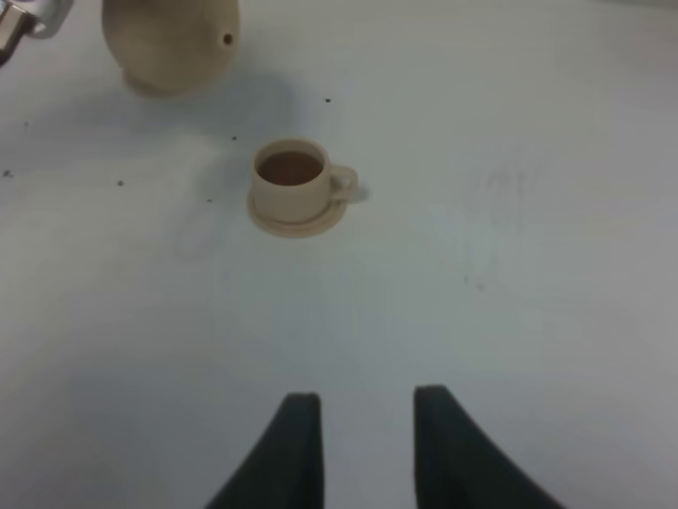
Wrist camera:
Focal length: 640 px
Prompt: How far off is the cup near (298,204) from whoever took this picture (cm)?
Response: Around 43.9 cm.

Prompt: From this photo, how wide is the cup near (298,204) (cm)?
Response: 7.7 cm, roughly.

